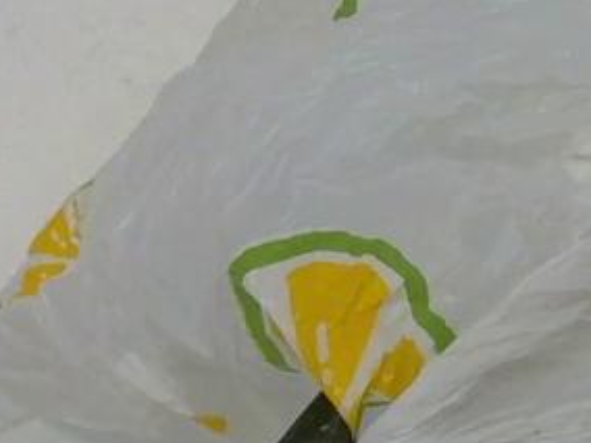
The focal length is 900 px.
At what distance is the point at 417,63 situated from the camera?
0.168 meters

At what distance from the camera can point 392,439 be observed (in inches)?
4.45

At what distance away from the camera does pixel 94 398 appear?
0.188 m

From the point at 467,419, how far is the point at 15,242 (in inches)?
12.55

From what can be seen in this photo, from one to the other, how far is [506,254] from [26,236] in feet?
1.017

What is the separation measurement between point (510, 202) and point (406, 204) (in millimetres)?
17

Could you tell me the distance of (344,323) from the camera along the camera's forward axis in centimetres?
13.3

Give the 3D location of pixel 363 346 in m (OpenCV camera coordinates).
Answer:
(0.010, 0.018, 0.130)

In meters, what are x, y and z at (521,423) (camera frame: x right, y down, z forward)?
(0.033, 0.029, 0.126)

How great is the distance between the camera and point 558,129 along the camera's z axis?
0.498ft

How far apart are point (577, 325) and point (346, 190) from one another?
4.4cm

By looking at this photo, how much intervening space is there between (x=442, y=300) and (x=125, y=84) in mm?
327

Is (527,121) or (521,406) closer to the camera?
(521,406)

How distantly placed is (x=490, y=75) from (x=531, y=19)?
0.064 ft

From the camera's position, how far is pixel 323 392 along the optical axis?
13.1cm

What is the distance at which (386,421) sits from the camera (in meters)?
0.118

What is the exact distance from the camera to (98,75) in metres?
0.438

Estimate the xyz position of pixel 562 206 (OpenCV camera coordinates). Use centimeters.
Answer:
(4.3, -0.2, 14.2)

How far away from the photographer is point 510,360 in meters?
0.127
